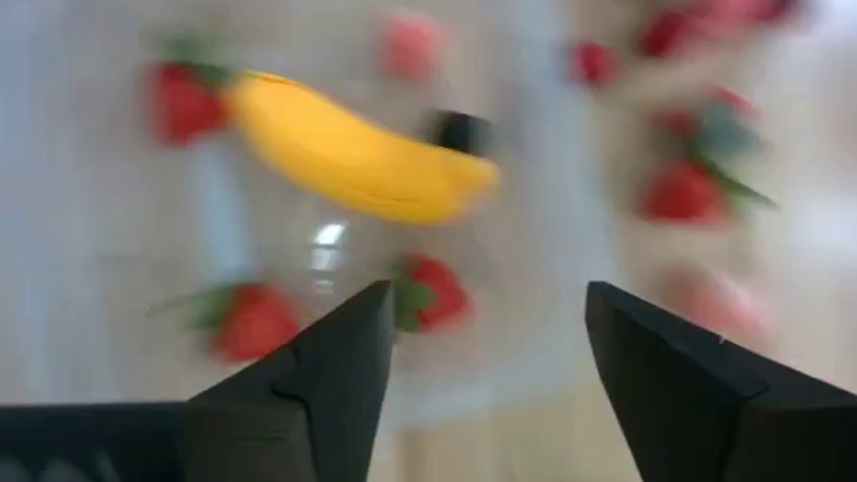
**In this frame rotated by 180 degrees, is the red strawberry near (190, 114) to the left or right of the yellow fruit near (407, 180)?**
right

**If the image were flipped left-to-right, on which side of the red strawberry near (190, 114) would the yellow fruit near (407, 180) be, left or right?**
left

